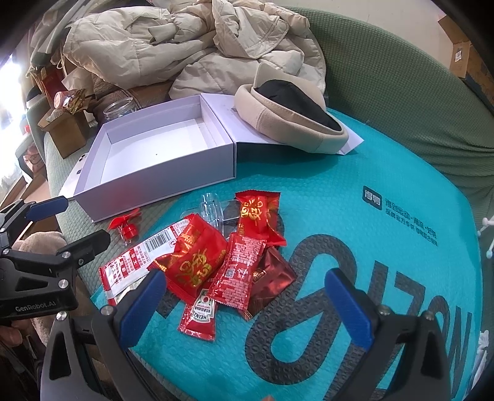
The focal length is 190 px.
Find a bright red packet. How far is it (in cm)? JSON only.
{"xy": [258, 220], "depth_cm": 19.8}
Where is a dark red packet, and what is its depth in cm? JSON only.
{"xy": [273, 274], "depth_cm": 17.1}
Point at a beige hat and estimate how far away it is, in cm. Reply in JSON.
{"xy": [271, 118], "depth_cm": 21.4}
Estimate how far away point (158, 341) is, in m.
0.137
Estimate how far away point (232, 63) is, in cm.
34.8
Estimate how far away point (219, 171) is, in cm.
24.2
